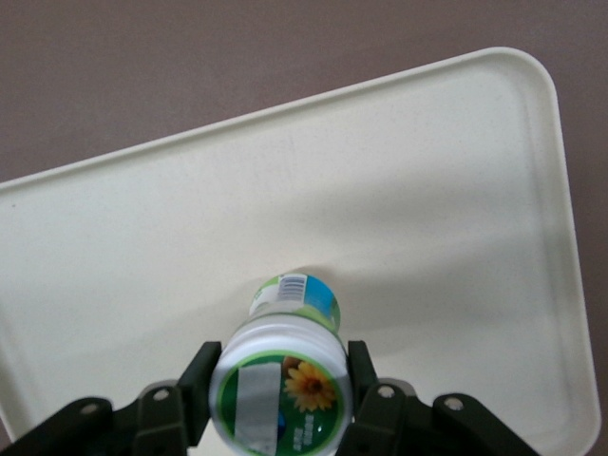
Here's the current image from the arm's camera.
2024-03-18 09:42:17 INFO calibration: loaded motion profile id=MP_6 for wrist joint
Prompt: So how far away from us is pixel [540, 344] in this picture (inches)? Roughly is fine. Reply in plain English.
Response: About 9in.

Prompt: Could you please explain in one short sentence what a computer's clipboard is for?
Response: A clipboard temporarily holds copied or cut data so it can be pasted elsewhere.

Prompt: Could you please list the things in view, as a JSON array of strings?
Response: ["cream-white tray", "white bottle with a green flower label", "black gripper fingers", "brownish surface"]

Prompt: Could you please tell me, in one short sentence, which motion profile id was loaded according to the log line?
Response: The loaded motion profile id was MP_6.

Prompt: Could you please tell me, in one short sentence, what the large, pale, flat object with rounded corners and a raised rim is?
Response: It is a tray.

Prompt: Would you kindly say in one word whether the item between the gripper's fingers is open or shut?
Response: Shut

